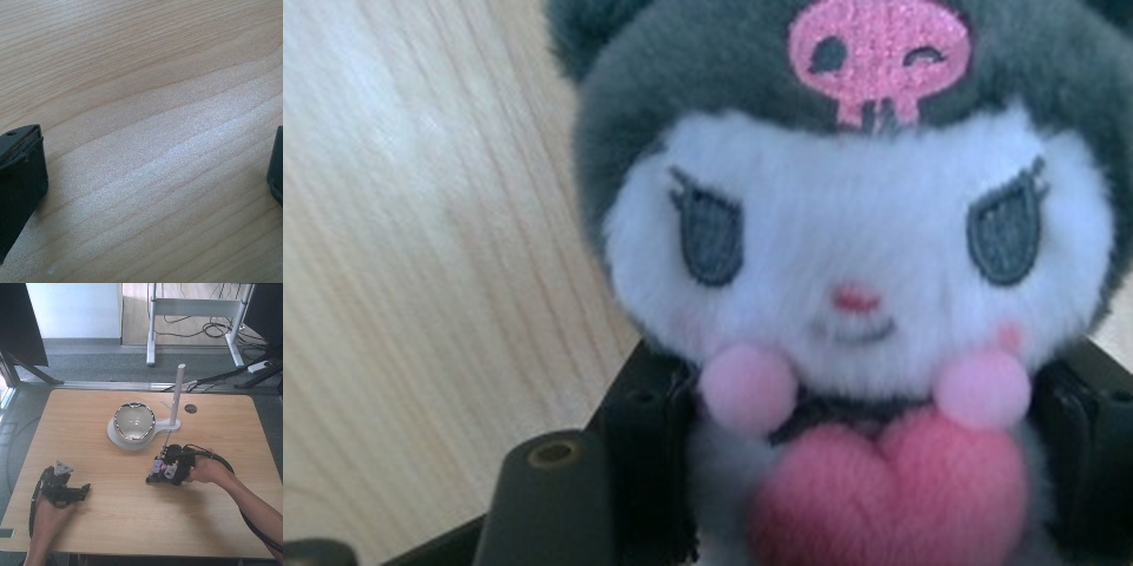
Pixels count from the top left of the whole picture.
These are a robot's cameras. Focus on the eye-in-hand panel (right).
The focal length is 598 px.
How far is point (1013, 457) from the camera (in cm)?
7.4
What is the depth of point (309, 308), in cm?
11.5
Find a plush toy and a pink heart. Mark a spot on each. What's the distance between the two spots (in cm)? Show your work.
Plush toy: pixel (857, 270), depth ≈ 6.9 cm
Pink heart: pixel (887, 523), depth ≈ 6.8 cm
Gap across the image ≈ 2.9 cm
Depth gap = 6.9 - 6.8 = 0.1 cm
Distance = √(gap across the image² + depth gap²) = √(2.9² + 0.1²) = 2.9 cm
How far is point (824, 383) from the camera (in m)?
0.074
